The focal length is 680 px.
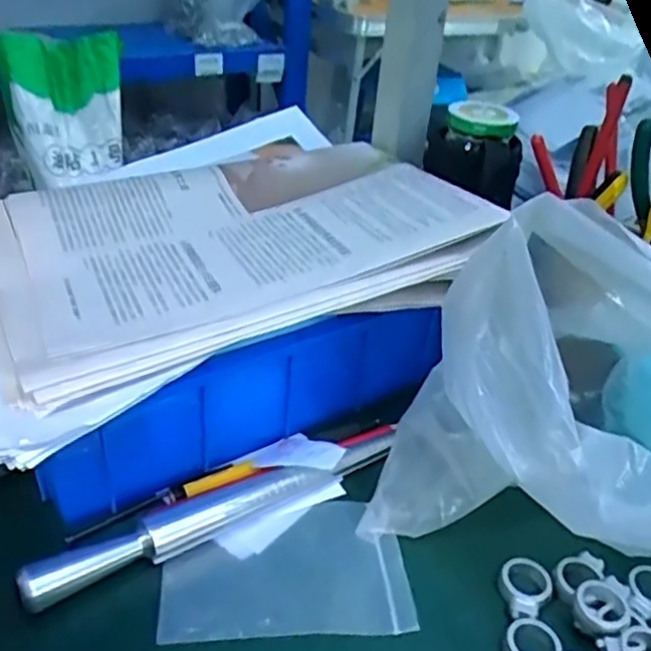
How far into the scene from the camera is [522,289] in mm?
291

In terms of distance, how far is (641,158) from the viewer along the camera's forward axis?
0.40m

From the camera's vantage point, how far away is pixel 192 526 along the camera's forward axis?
1.164 ft

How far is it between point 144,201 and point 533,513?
30.7 centimetres

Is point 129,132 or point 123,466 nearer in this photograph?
point 123,466

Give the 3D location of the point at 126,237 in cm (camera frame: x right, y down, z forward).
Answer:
(-12.3, -5.4, 42.3)

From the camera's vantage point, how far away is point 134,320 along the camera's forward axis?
0.35 meters

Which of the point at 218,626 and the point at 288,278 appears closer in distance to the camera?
the point at 218,626

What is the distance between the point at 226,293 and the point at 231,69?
1603 mm

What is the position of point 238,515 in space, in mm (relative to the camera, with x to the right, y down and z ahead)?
(-47, 103, 370)

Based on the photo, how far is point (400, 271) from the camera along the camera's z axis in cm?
36.8

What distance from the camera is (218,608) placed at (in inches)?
13.09

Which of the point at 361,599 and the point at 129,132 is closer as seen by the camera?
the point at 361,599

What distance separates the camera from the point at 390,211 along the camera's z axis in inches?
15.95

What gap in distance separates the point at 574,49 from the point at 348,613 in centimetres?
62.5

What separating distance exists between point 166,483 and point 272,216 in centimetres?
18.0

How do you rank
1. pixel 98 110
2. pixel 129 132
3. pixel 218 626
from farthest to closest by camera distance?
pixel 129 132 > pixel 98 110 > pixel 218 626

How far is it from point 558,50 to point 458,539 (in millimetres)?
551

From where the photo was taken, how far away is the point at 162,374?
317mm

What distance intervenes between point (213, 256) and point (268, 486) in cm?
13.5

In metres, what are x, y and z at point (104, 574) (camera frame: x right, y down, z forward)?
(-0.108, 0.122, 0.335)

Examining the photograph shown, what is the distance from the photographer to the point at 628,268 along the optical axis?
1.025 ft

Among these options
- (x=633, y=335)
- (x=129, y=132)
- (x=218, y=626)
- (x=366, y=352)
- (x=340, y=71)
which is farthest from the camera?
(x=129, y=132)
